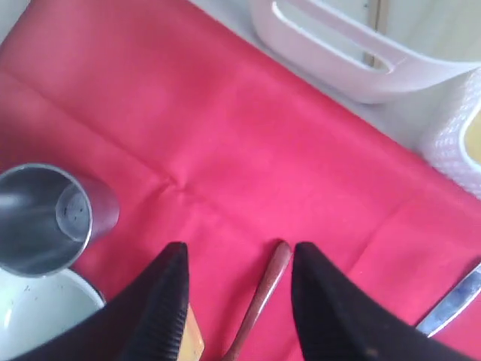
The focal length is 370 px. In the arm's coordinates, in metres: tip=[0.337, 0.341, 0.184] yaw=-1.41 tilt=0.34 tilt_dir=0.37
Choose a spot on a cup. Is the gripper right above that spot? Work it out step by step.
Cup: pixel (54, 210)
Going straight down, the gripper lands at: (253, 200)
Gap right in the image ≈ -0.173 m
Gap up in the image ≈ -0.013 m
Image right, in the arm's axes = (cos(yaw), sin(yaw)) = (cos(-1.41), sin(-1.41)) = (0.160, -0.987)
Image up, in the arm's axes = (-sin(yaw), cos(yaw)) = (0.987, 0.160)
Move = gap right * image right + gap up * image up = -0.173 * (0.160, -0.987) + (-0.013) * (0.987, 0.160) = (-0.041, 0.169) m
New position = tip + move = (0.337, 0.341) + (-0.041, 0.169) = (0.296, 0.510) m
Length of the move = sqrt((-0.041)^2 + 0.169^2) = 0.174 m
Lined up (within 0.02 m)? 0.174 >= 0.02, so no
